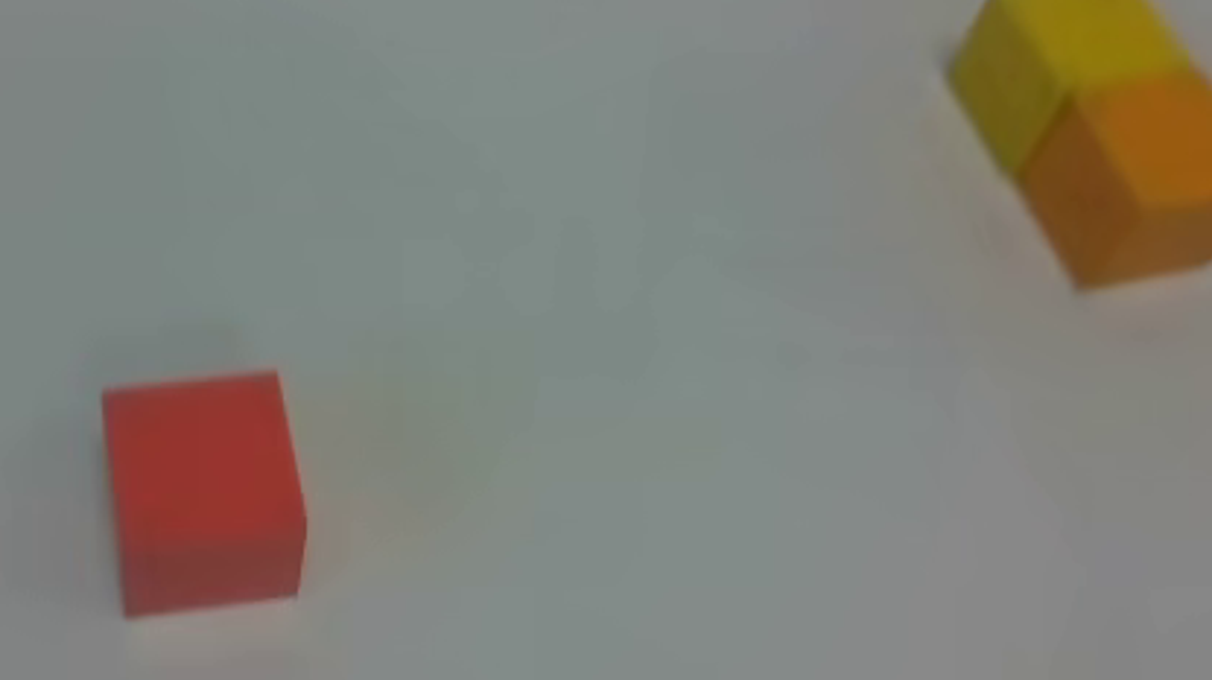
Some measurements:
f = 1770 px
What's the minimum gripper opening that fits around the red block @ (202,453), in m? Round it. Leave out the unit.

0.04

